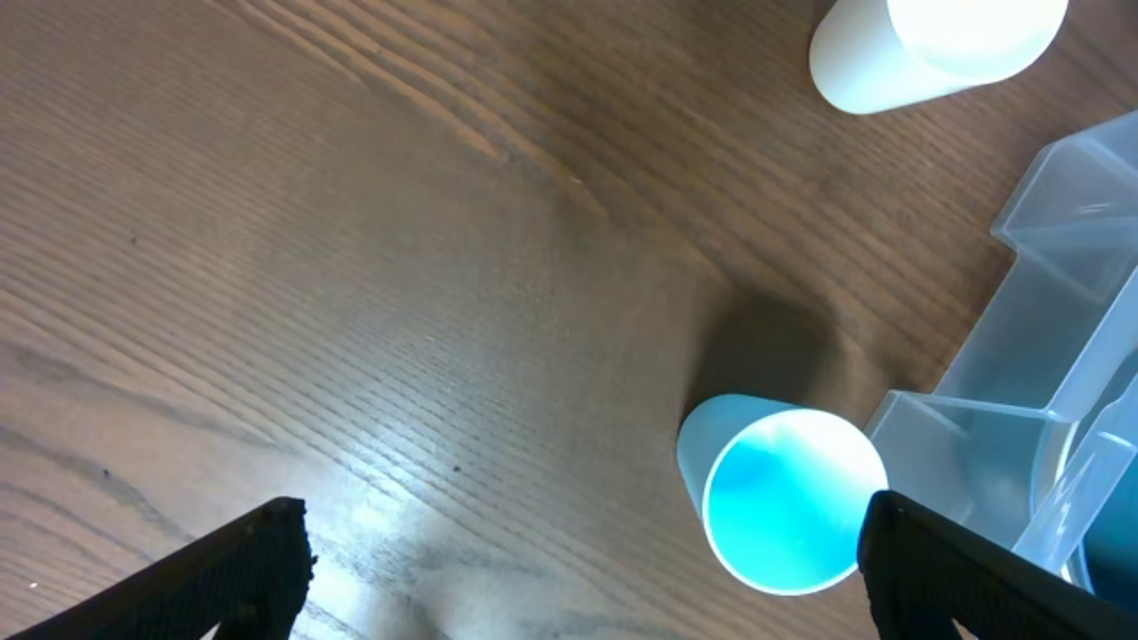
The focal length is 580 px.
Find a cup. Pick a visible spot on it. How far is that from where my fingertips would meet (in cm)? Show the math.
Where the fingertips would meet: pixel (566, 524), depth ≈ 9.5 cm
Cup: pixel (902, 52), depth ≈ 22.3 cm
Forward = object depth - fingertip depth = 22.3 - 9.5 = 12.8 cm
Right of the fingertips ≈ 12.9 cm
Down from the fingertips ≈ -13.8 cm
Total distance = √(forward² + right² + down²) = √(12.8² + 12.9² + (-13.8)²) = 22.8 cm
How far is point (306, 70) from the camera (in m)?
0.282
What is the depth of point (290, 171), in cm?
28.5
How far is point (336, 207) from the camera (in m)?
0.288
